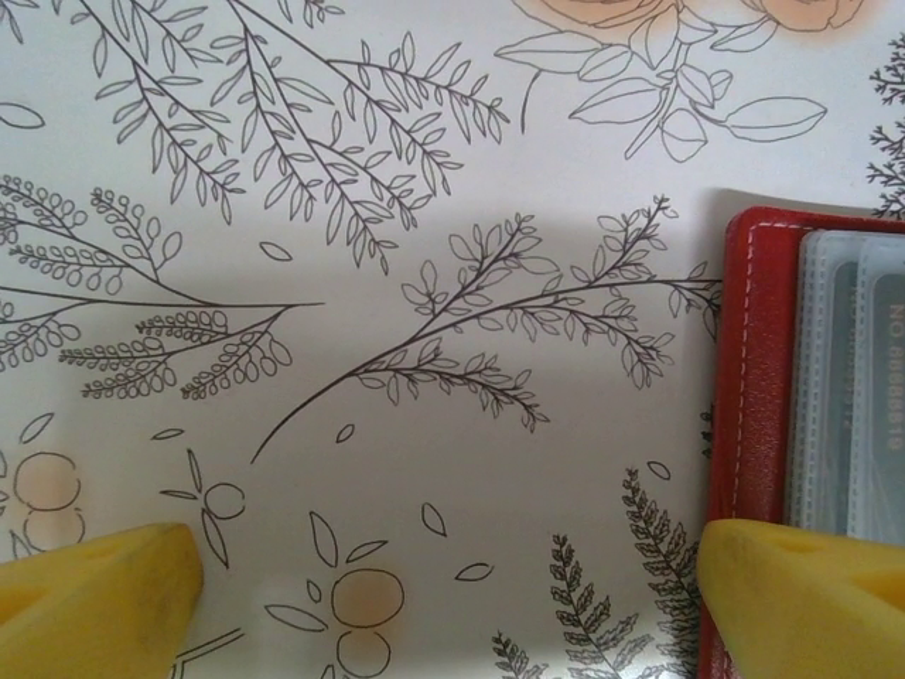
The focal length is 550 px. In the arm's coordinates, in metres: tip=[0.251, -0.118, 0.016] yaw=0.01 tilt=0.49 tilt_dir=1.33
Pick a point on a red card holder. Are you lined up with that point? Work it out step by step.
Red card holder: at (755, 347)
Where the gripper would land: (463, 531)
Offset right in the picture: about 0.052 m
Offset up in the picture: about 0.032 m
Picture right, in the arm's axes = (cos(yaw), sin(yaw)) = (cos(0.01), sin(0.01)) = (1.000, 0.010)
Picture up, in the arm's axes = (-sin(yaw), cos(yaw)) = (-0.010, 1.000)
Move = offset right * picture right + offset up * picture up = 0.052 * (1.000, 0.010) + 0.032 * (-0.010, 1.000) = (0.052, 0.033) m
Goal = tip + move = (0.251, -0.118) + (0.052, 0.033) = (0.303, -0.085) m
Length of the move = sqrt(0.052^2 + 0.033^2) = 0.062 m
Lined up (within 0.02 m)? 0.062 >= 0.02, so no
